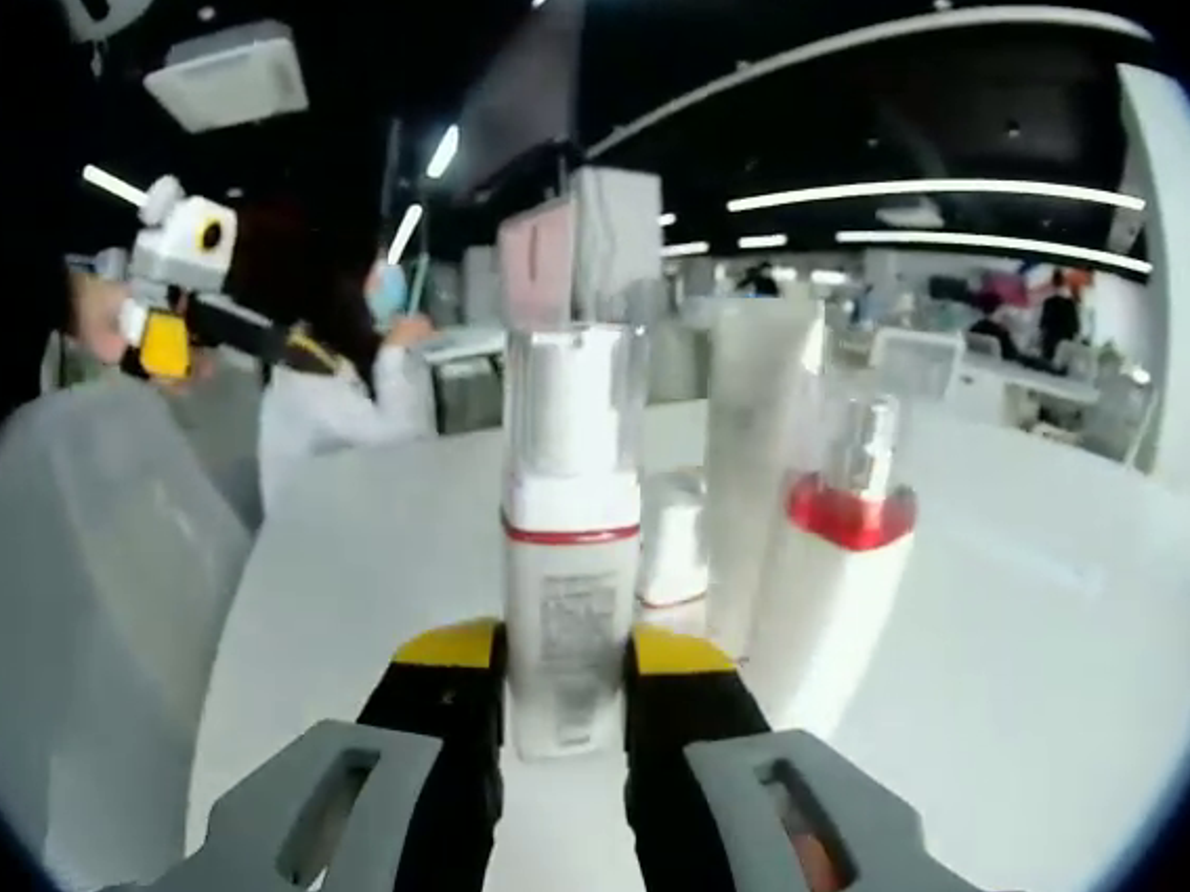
Q1. Determine whether the small bottle seen at (x=830, y=582) must move left or right to become horizontally centred in the image.
A1. left

Q2. Where is the white bottle seen at (x=574, y=378) relative to the small bottle seen at (x=830, y=582) in the image, left or right?
A2. left

Q3. If the white bottle seen at (x=574, y=378) were slid to the small bottle seen at (x=830, y=582), which way would it move in the image, down or up?
A3. down

Q4. Is the white bottle seen at (x=574, y=378) too wide to fit between the fingers when they open to 0.6 inches? (Y/N)
A4. Y

